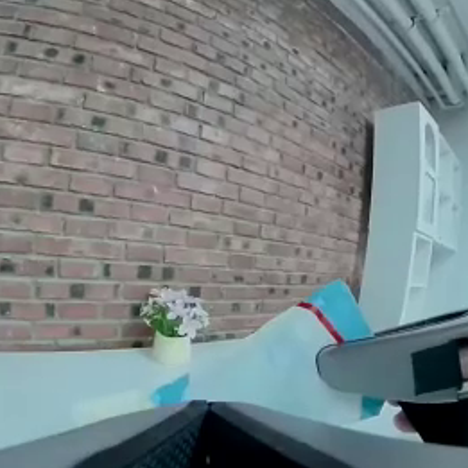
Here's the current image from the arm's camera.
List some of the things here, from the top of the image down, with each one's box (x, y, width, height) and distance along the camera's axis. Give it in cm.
white shelf: [360, 102, 101, 230]; 103.0 cm
potted flower plant: [140, 287, 70, 79]; 68.5 cm

